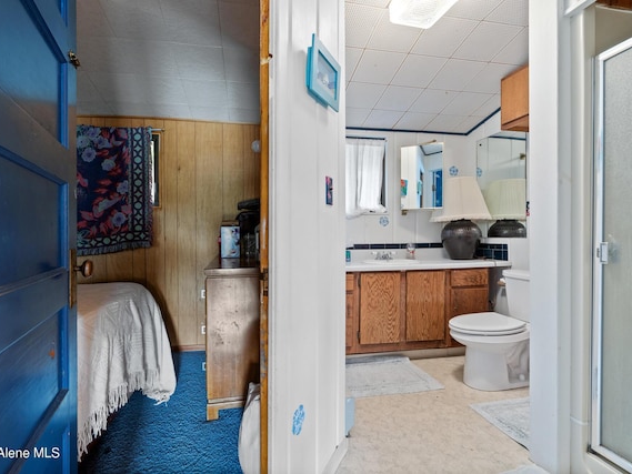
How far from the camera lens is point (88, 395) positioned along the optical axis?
4.35 ft

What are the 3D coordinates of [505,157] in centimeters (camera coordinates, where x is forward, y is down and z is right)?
(284, -73, 172)

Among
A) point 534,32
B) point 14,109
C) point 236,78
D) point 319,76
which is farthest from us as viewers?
point 236,78

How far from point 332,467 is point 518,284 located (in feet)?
6.24

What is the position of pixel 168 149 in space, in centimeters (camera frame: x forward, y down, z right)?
(272, -81, -136)

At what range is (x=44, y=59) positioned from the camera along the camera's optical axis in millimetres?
772

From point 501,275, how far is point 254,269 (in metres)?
2.28

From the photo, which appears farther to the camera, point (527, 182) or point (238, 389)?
point (527, 182)

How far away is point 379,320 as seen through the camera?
2528mm

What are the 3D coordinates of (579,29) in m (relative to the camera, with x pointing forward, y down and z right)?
(1.31, -0.86, 1.09)

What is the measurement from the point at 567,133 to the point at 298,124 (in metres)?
1.18

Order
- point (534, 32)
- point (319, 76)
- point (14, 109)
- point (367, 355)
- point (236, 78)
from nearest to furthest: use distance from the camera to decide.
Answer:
point (14, 109) → point (319, 76) → point (534, 32) → point (236, 78) → point (367, 355)

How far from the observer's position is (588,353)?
1340 millimetres

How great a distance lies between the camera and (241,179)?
287 centimetres

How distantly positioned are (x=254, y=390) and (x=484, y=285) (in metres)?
2.19

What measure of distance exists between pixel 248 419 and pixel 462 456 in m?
1.06

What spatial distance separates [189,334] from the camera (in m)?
2.75

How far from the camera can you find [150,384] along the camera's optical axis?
187 cm

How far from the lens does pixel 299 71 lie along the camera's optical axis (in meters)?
1.02

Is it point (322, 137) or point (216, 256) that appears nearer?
point (322, 137)

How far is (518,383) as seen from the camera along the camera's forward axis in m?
2.20

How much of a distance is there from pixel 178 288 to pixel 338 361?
1.96 metres

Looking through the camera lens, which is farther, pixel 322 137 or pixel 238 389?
pixel 238 389
